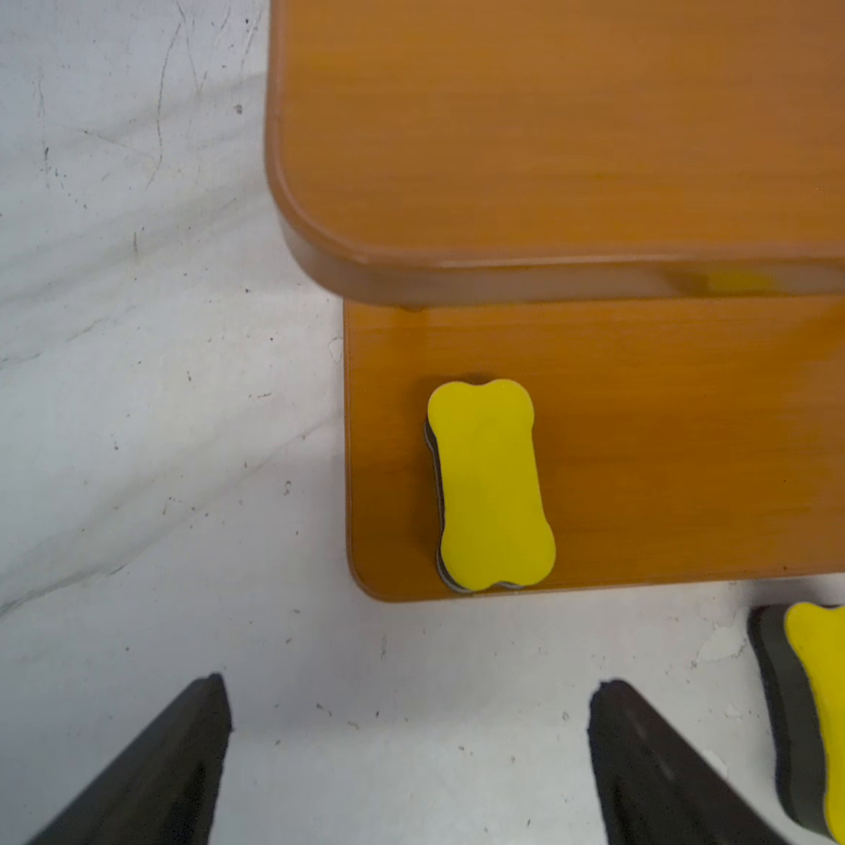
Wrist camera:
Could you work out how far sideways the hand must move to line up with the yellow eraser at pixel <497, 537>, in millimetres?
Right: 28 mm

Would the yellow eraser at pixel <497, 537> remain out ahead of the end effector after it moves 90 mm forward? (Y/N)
N

